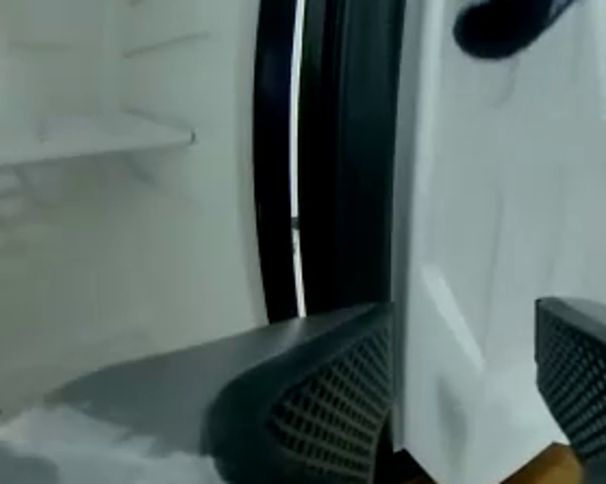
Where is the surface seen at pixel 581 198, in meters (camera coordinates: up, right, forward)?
(0.018, 0.179, 0.165)

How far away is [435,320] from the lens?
13.3 cm

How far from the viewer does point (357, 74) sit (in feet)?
0.348

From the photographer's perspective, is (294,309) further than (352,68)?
Yes

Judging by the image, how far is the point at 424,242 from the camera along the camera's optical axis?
0.428 feet

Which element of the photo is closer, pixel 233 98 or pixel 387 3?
pixel 387 3

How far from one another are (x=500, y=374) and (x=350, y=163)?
198 millimetres

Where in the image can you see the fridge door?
(513, 200)

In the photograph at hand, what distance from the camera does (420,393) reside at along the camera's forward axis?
0.543 ft

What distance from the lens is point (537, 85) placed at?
126 mm

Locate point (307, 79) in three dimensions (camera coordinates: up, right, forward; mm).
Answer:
(60, -2, 118)

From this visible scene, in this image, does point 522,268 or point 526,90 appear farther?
point 522,268

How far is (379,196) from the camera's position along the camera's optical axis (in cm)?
13.1

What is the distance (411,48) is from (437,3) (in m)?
0.020

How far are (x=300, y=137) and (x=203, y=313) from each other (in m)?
0.134

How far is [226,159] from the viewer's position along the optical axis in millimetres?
155

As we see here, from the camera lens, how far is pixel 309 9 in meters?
0.105

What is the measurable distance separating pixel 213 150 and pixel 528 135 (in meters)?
0.160
